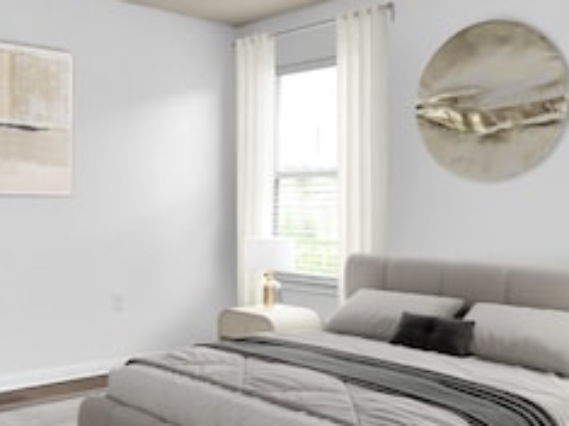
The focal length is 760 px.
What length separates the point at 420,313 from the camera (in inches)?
172

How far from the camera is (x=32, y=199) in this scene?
16.8 ft

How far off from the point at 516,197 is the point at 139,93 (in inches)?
111

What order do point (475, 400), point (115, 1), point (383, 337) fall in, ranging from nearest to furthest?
point (475, 400)
point (383, 337)
point (115, 1)

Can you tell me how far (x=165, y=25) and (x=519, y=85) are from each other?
2.72 m

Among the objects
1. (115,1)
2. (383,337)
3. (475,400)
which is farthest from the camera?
(115,1)

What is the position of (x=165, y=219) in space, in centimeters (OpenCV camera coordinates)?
(-96, 4, 597)

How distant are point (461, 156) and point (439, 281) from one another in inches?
33.6

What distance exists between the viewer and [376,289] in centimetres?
495

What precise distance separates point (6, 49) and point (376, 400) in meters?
3.43

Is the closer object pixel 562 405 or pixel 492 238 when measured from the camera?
pixel 562 405

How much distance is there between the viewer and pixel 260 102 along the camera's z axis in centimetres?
615

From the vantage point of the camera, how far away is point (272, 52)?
241 inches

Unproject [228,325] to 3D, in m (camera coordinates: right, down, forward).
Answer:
(-0.42, 0.80, 5.46)

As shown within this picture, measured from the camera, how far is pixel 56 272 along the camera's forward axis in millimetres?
5272

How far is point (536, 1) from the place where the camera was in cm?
468

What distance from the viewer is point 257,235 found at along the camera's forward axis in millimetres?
6107

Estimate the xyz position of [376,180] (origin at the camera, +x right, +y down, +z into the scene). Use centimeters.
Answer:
(61, -23, 537)

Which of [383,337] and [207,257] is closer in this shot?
[383,337]

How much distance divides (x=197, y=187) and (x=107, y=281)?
44.3 inches

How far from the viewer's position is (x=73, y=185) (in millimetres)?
5325

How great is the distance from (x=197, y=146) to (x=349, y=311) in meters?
2.22

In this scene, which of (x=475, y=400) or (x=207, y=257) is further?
(x=207, y=257)
